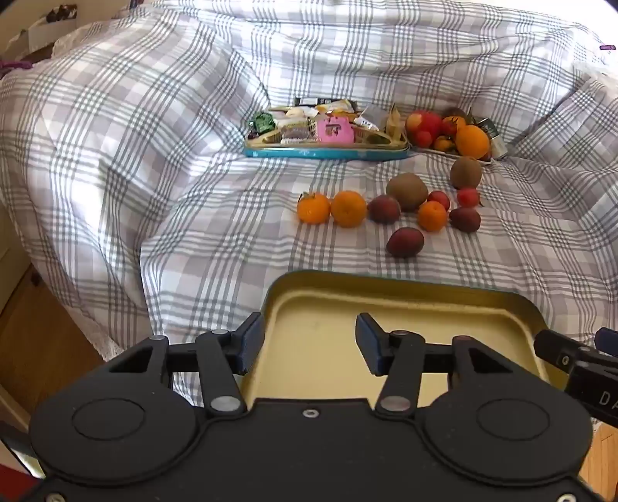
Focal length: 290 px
(1) Out of the surface at <247, 88> and the surface at <486, 184>, which is closer in? Tell me briefly.
Solution: The surface at <486, 184> is nearer the lens.
(2) So how far away from us is the surface at <142, 318> in this picture (metres)? Tell me briefly.
Solution: I'd estimate 0.379 metres.
(3) Compute the depth of the surface at <209, 162> in camera coordinates. Answer in metres. Tell me briefly.
Solution: I'd say 0.482 metres.
(4) Can you see whether the surface at <303, 376> or the surface at <394, 314> is farther from the camera? Tell me briefly.
Solution: The surface at <394, 314>, by depth.
(5) Distance of the surface at <297, 327> from the lens (metres)? Tell me briefly.
Solution: Somewhere near 0.274 metres.
(6) What's the straight distance from the surface at <297, 327> over to the surface at <486, 184> (metres)? Tell me briefly.
Solution: 0.421 metres
(7) Please give distance of the surface at <394, 314> from the surface at <247, 88>. Answer in metres. Tell me briefly.
Solution: Best guess: 0.562 metres.
